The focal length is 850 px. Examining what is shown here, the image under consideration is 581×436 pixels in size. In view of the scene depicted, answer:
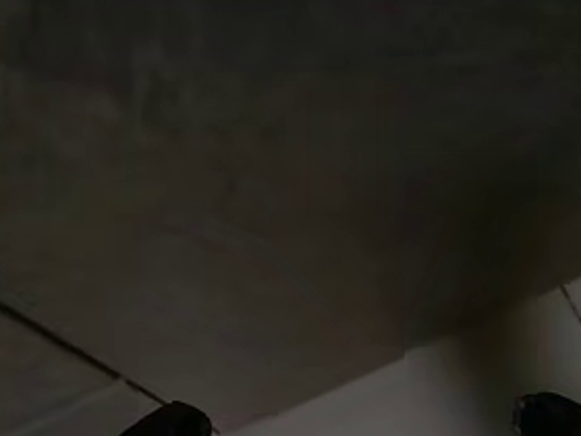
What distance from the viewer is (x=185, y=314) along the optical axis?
37.1 centimetres

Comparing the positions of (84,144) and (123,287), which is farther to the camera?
(123,287)

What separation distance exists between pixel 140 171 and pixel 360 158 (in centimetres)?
8.7

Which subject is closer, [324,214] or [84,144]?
[84,144]

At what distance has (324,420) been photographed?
0.69 m

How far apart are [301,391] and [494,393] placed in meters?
0.17

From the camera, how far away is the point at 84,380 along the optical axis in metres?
0.40

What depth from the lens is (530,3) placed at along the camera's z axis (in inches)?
10.09

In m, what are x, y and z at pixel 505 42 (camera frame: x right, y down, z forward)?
(0.067, -0.054, 0.270)

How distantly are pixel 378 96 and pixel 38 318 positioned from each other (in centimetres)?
14.9

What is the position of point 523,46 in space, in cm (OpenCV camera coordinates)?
(7.5, -5.5, 27.9)

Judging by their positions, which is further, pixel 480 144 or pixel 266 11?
pixel 480 144

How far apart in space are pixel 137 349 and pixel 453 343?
375 mm

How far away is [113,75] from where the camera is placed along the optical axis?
0.20 meters

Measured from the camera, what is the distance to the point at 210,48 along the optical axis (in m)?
0.21

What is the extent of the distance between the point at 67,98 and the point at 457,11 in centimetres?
11.0

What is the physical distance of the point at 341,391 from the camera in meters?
0.70

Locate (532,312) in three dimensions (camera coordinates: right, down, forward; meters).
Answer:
(0.200, 0.079, 0.696)

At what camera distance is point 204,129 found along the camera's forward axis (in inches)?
9.48

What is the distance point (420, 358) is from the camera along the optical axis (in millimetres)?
698

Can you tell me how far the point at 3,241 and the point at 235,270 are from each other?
11.7cm
